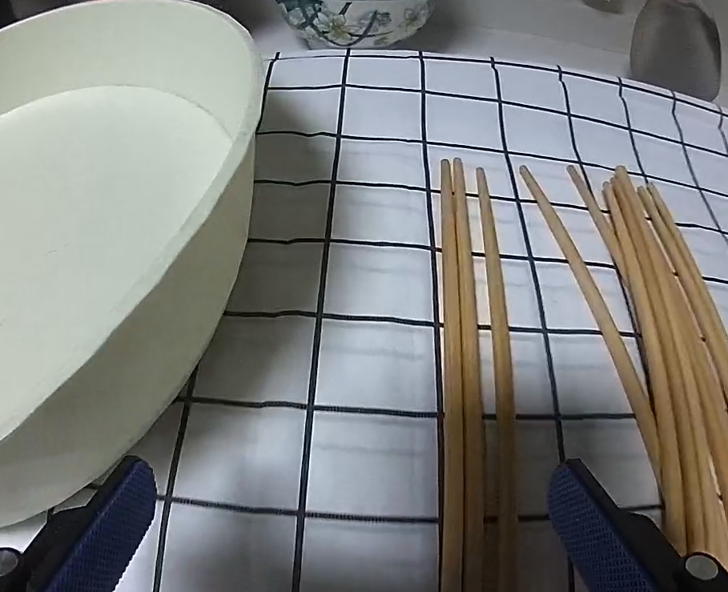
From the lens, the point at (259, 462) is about 16.0 cm away.
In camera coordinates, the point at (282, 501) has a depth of 15.2 cm.
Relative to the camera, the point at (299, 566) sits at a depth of 13.9 cm.
